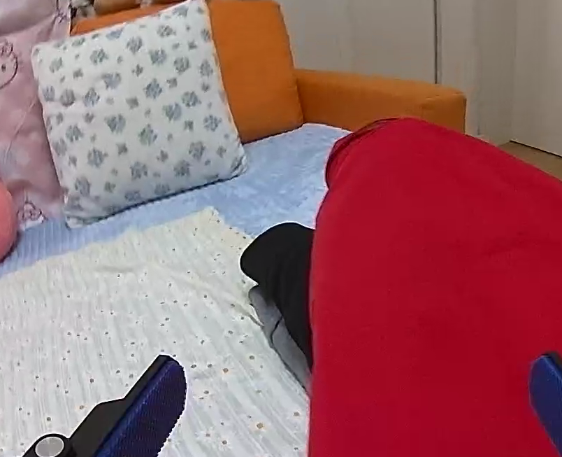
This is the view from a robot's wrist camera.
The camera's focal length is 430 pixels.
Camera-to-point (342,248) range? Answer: 26.9 cm
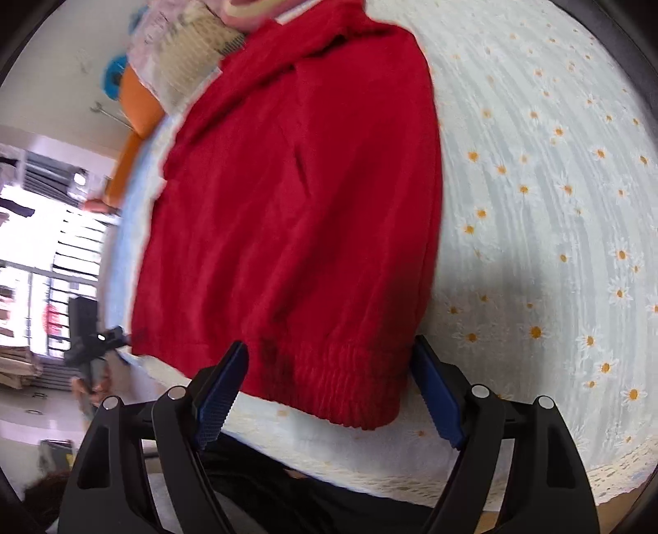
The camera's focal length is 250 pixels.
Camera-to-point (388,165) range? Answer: 13.0 cm
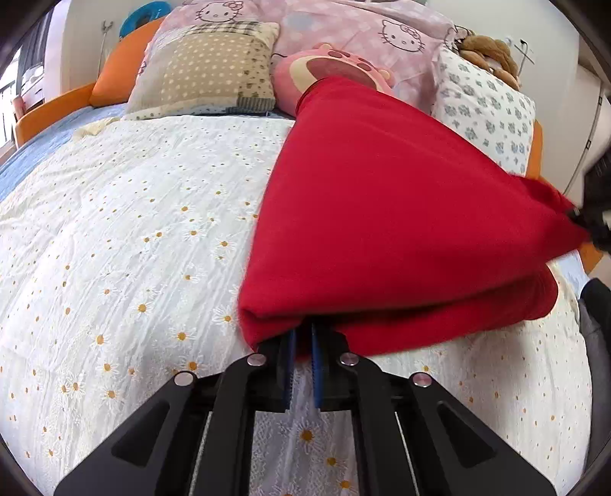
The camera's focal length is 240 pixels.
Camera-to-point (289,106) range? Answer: 49.2 cm
